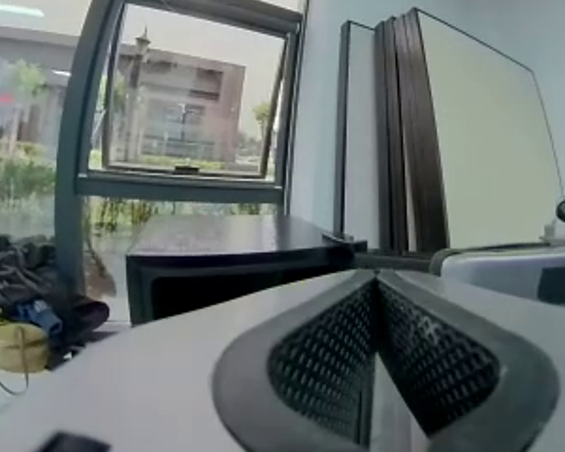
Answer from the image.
Figure out whether the point at x=484, y=162 or the point at x=503, y=23 is nearer the camera. The point at x=484, y=162.
Could you work out the distance between the point at x=238, y=17 and the point at x=503, y=23? 149.3 cm.
Along the viewing direction, how far away is the point at x=238, y=17? 112.2 cm.
What is the distance between the point at x=351, y=174 and the point at x=509, y=209, measured point to point? 57.7 cm.
what depth is the point at x=332, y=211 at 109.2 cm.
